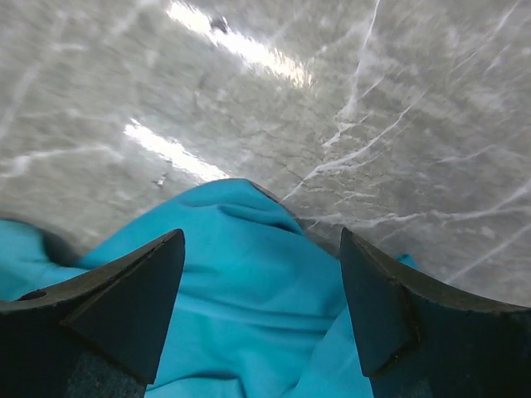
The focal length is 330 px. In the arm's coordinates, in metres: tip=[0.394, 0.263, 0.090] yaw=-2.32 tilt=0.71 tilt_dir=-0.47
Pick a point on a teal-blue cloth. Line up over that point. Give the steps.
Teal-blue cloth: at (260, 329)
Where the gripper would land: (289, 205)
Error right in the picture ≈ -0.015 m
Error up in the picture ≈ -0.082 m
Picture right, in the arm's axes = (cos(yaw), sin(yaw)) = (cos(-2.32), sin(-2.32)) = (-0.681, -0.732)
Picture up, in the arm's axes = (-sin(yaw), cos(yaw)) = (0.732, -0.681)
Move = error right × picture right + error up × picture up = -0.015 × (-0.681, -0.732) + (-0.082) × (0.732, -0.681) = (-0.050, 0.067) m
Goal = tip + move = (0.394, 0.263) + (-0.050, 0.067) = (0.344, 0.330) m
Distance to move = √((-0.050)² + 0.067²) = 0.084 m
Already lined up (within 0.02 m)? 0.084 ≥ 0.02, so no
